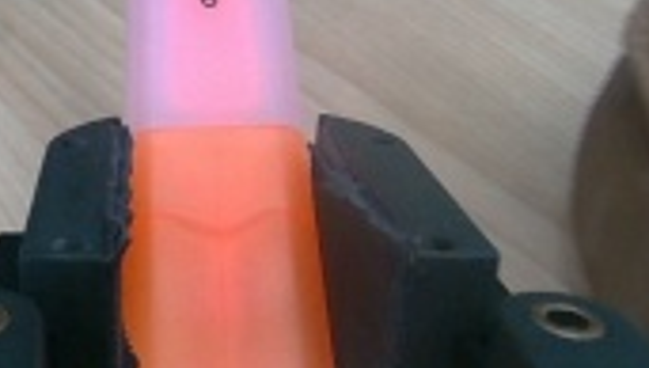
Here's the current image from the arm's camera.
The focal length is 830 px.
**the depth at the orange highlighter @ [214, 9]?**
That's 12.0 centimetres.

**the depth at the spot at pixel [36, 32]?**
That's 24.0 centimetres.

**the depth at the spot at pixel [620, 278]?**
That's 17.0 centimetres.

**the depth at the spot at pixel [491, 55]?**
That's 22.8 centimetres.

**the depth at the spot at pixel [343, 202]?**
That's 8.9 centimetres.

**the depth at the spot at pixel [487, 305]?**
That's 7.8 centimetres.

